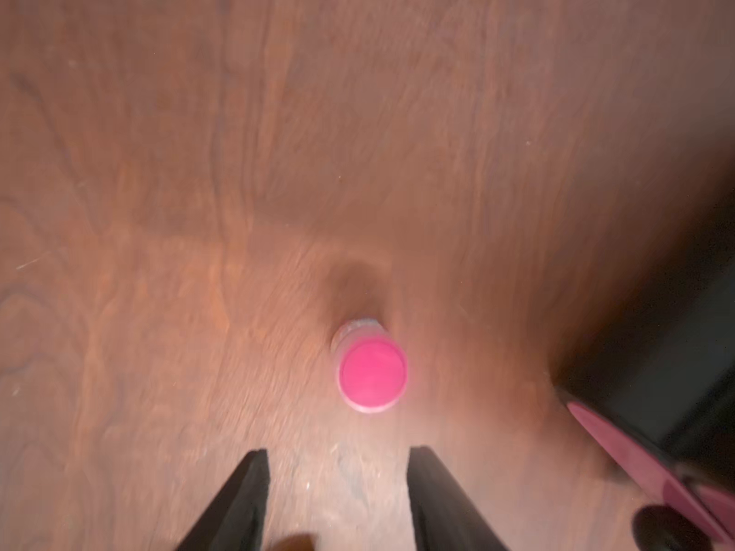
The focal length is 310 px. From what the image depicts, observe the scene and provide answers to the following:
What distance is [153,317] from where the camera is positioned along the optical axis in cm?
15.1

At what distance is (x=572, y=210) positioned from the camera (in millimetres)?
183

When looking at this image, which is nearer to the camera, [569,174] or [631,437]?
[631,437]

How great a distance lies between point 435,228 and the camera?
0.171m

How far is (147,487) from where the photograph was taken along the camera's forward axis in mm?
158

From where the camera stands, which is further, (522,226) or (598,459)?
(598,459)

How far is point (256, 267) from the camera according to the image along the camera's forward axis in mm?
157

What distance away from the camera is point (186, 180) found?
14.8 cm

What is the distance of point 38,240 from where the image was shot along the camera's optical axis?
0.456 ft

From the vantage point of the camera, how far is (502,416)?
189mm

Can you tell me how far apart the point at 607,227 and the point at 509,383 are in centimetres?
10.0

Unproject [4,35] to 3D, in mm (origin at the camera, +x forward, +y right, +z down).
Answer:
(130, -167, -104)

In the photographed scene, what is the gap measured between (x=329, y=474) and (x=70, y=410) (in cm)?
14.2

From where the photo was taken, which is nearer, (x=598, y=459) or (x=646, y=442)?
(x=646, y=442)

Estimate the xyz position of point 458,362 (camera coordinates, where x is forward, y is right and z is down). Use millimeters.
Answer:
(181, 51, 47)

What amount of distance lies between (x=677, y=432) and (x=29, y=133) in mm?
308

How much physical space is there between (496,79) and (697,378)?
15.3cm
